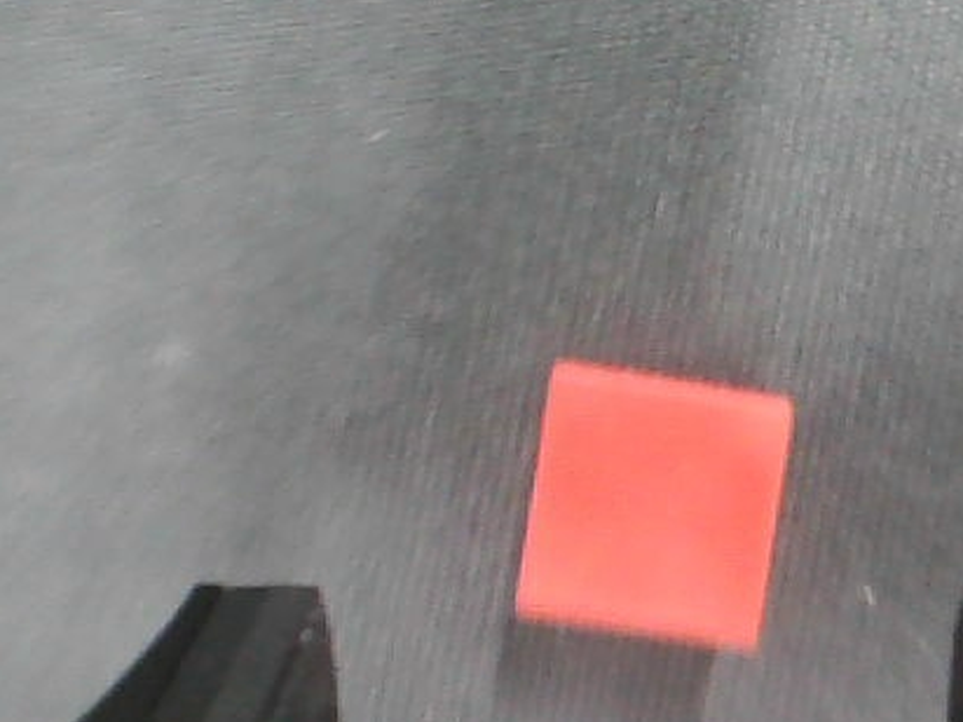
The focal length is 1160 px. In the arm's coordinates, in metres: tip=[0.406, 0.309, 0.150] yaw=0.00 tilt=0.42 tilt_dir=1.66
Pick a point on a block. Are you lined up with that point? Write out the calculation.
Block: pixel (654, 502)
Going straight down, the gripper lands at: (637, 569)
Gap right in the picture ≈ 0.002 m
Gap up in the picture ≈ 0.010 m
Picture right, in the arm's axes = (cos(yaw), sin(yaw)) = (cos(0.00), sin(0.00)) = (1.000, 0.000)
Picture up, in the arm's axes = (-sin(yaw), cos(yaw)) = (0.000, 1.000)
Move = gap right × picture right + gap up × picture up = 0.002 × (1.000, 0.000) + 0.010 × (0.000, 1.000) = (0.002, 0.010) m
Goal = tip + move = (0.406, 0.309) + (0.002, 0.010) = (0.408, 0.319) m
Length of the move = √(0.002² + 0.010²) = 0.010 m
Lined up (within 0.02 m)? 0.010 < 0.02, so yes
